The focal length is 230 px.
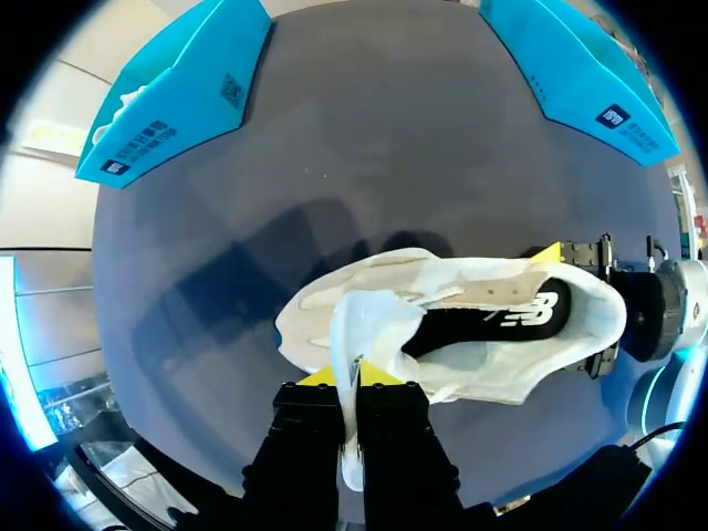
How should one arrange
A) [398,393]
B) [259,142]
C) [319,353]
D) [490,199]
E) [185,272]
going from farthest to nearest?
[185,272]
[259,142]
[490,199]
[319,353]
[398,393]

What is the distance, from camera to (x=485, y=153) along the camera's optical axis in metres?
0.198

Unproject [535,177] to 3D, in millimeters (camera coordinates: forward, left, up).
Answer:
(188, -208, 106)

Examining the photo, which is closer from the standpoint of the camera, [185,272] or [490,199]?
[490,199]

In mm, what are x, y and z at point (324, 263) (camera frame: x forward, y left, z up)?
(226, 27, 7)

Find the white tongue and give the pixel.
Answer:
(360, 321)

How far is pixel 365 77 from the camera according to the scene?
21.4 cm

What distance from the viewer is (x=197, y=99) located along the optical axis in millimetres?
159

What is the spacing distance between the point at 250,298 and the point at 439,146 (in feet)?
0.851

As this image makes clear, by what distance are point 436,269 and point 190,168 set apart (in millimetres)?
339

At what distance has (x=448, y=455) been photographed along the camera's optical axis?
8.18 inches

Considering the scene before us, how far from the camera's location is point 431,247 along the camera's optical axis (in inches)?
8.29

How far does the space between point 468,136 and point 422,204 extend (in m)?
0.101

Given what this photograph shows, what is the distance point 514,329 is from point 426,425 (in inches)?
5.93

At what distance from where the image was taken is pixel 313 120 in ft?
0.737

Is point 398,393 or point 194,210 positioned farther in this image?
point 194,210

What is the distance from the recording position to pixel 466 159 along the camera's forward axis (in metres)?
0.202

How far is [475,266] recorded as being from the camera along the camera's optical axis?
145 millimetres
